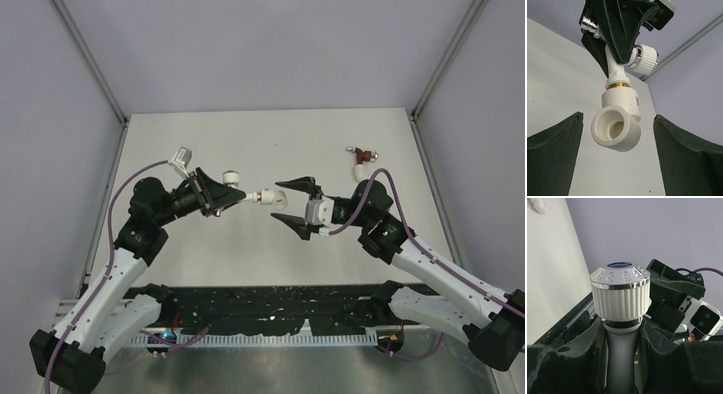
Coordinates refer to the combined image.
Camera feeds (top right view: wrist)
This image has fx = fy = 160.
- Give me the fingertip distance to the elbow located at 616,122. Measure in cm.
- about 0.8 cm
